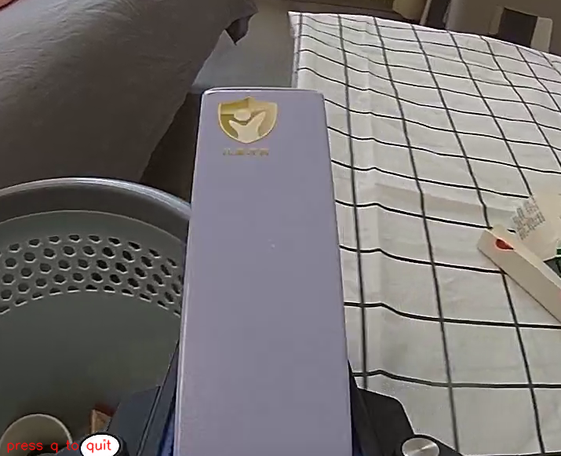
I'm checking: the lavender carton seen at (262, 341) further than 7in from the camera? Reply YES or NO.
NO

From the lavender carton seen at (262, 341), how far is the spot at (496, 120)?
I'd say 15.5in.

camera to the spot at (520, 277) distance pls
The camera is 10.4in from the spot at (520, 277).

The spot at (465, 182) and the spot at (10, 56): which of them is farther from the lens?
The spot at (10, 56) is the more distant one.

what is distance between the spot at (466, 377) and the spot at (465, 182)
I'd say 6.3in.

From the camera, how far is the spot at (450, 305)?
The depth is 9.8in.

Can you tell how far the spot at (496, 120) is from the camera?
Close to 15.9in.

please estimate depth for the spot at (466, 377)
8.6in, roughly.

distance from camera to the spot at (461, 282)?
Around 10.3in.

